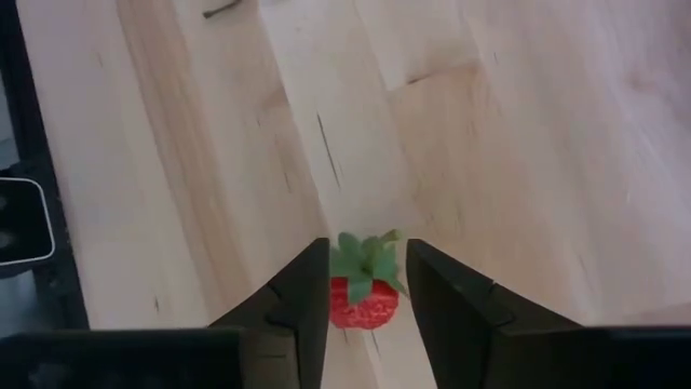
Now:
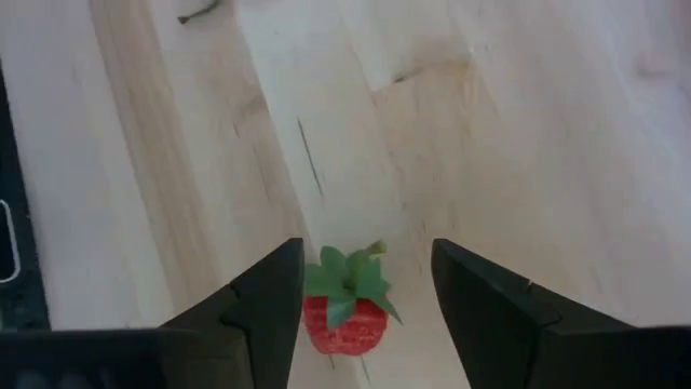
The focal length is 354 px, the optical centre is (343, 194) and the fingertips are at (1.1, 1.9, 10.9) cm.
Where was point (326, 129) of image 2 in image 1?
[343, 123]
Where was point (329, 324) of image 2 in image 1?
[350, 302]
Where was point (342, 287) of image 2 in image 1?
[360, 269]
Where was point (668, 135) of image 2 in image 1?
[655, 143]
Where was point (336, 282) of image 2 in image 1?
[354, 264]
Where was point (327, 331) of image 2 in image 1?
[347, 307]
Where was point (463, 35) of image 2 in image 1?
[474, 41]
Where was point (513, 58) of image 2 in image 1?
[519, 66]
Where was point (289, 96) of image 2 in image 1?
[309, 91]
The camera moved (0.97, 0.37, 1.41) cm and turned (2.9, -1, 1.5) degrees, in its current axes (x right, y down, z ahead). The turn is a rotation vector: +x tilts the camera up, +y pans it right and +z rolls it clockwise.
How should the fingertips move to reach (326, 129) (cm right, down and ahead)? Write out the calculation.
Same point in image 1: (343, 123)
Lens distortion: small
Corrected for the turn = (343, 123) rotated by (-2.9, 1, -1.5) degrees = (348, 141)
Shift in x = 348 - 326 = 22 px
Pixels from centre = 348 - 343 = 5 px
Depth = (focal length * move right - pixels from centre * move ahead) / shift = (354 * 0.97 - 5 * 1.41) / 22 = (343.38 - 7.05) / 22 = 336.33 / 22 = 15.3 cm
Right of the camera = (x - centre x) * depth / focal length = (326 - 343) * 15.3 / 354 = -0.7 cm
Down from the camera = (y - centre y) * depth / focal length = (129 - 194) * 15.3 / 354 = -2.8 cm
Offset = (right, down, depth) - fingertips = (-0.7, -2.8, 15.3) - (1.1, 1.9, 10.9) = (-1.8, -4.7, 4.4) cm
Between the fingers? no
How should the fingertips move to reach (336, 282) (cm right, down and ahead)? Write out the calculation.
Same point in image 1: (354, 264)
Lens distortion: small
Corrected for the turn = (354, 264) rotated by (-2.9, 1, -1.5) degrees = (362, 282)
Shift in x = 362 - 336 = 26 px
Pixels from centre = 362 - 343 = 19 px
Depth = (focal length * move right - pixels from centre * move ahead) / shift = (354 * 0.97 - 19 * 1.41) / 26 = (343.38 - 26.79) / 26 = 316.59 / 26 = 12.2 cm
Right of the camera = (x - centre x) * depth / focal length = (336 - 343) * 12.2 / 354 = -0.2 cm
Down from the camera = (y - centre y) * depth / focal length = (282 - 194) * 12.2 / 354 = 3.0 cm
Offset = (right, down, depth) - fingertips = (-0.2, 3.0, 12.2) - (1.1, 1.9, 10.9) = (-1.3, 1.1, 1.3) cm
Between the fingers? maybe
